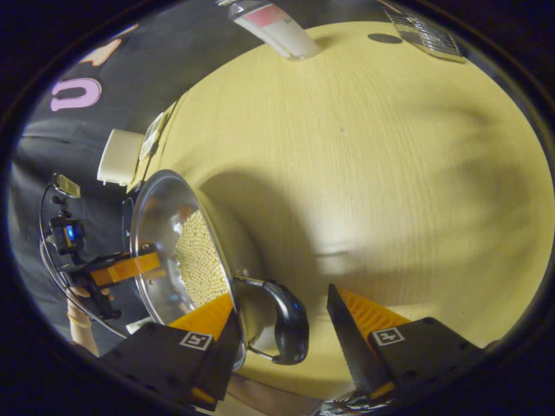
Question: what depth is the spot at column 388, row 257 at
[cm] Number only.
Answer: 12.1

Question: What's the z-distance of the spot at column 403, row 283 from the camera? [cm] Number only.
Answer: 11.1

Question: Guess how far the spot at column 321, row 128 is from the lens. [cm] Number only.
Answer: 16.4

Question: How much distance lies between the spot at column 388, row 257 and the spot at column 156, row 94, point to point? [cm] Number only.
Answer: 66.6

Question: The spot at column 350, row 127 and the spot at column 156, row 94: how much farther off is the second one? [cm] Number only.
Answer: 21.0

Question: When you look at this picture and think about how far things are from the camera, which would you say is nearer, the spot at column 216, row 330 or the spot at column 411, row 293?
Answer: spot at column 216, row 330

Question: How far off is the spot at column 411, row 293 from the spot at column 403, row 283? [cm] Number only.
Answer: 1.4

